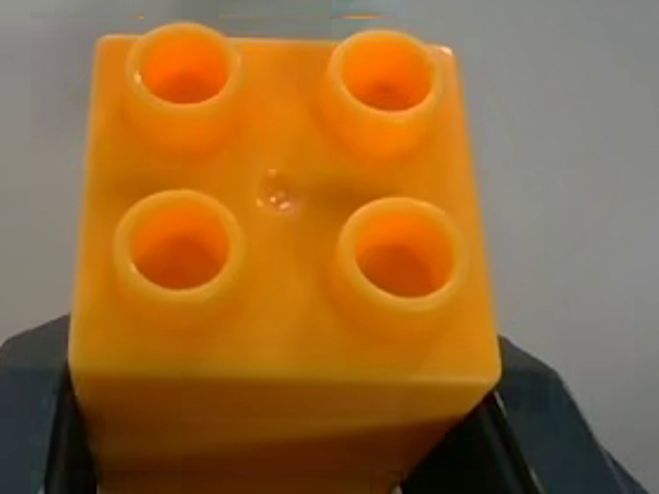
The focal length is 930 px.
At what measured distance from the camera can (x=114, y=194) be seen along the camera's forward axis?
0.251 ft

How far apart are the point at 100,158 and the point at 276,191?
0.015 meters

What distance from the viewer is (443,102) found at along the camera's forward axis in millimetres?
85

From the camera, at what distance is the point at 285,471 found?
8.7 cm

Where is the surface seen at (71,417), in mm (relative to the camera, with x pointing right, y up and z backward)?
(-20, -14, -71)

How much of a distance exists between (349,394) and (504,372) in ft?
0.047

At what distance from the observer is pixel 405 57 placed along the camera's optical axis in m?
0.084

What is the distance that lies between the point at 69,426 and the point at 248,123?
30 mm

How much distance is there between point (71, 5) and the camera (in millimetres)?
137

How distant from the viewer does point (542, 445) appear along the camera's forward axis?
72 mm

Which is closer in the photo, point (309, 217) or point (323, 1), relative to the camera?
point (309, 217)

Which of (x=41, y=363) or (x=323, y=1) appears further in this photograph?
(x=323, y=1)

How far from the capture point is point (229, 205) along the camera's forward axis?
77mm

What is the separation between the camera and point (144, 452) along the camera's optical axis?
8.1cm

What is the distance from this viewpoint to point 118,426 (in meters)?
0.076

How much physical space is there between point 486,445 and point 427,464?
1.3cm

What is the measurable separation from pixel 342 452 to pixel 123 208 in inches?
1.17

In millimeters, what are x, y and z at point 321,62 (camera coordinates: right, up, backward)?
(-1, 17, -86)

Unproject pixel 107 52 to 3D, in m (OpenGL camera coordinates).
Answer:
(-0.021, 0.018, -0.085)

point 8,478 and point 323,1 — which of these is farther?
point 323,1
